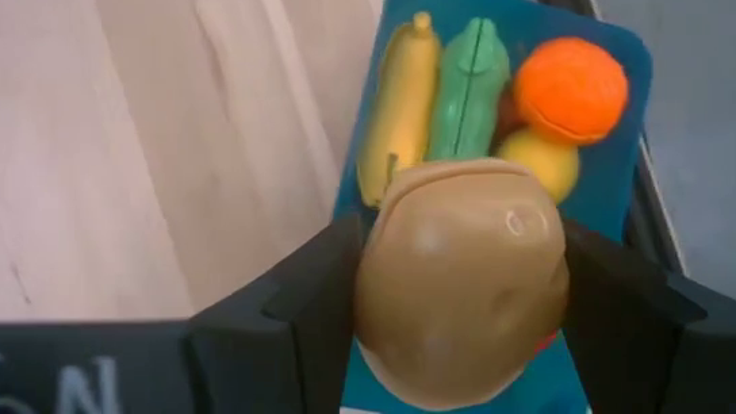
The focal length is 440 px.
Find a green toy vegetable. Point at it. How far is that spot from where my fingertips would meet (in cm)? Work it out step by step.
Where the fingertips would meet: at (445, 244), depth ~ 10.9 cm
Green toy vegetable: at (466, 98), depth ~ 20.2 cm
Ahead = object depth - fingertip depth = 20.2 - 10.9 = 9.3 cm
Right of the fingertips ~ 1.9 cm
Down from the fingertips ~ -5.1 cm
Distance = sqrt(ahead**2 + right**2 + down**2) = sqrt(9.3**2 + 1.9**2 + (-5.1)**2) = 10.8 cm
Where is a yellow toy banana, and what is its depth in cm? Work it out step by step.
Location: (398, 103)
Edge pixels: (375, 104), (429, 117)
Span in the image = sqrt((429 - 375)**2 + (117 - 104)**2) = 56 px
Real span ~ 2.5 cm
Distance = focal length * real span / span in the image = 440 * 2.5 / 56 = 19.6 cm
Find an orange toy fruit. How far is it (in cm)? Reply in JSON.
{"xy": [571, 87], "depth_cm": 19.5}
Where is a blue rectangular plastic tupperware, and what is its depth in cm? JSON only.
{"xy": [618, 130], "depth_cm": 20.6}
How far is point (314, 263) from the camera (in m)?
0.07
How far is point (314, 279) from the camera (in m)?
0.07
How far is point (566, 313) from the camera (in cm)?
8.8
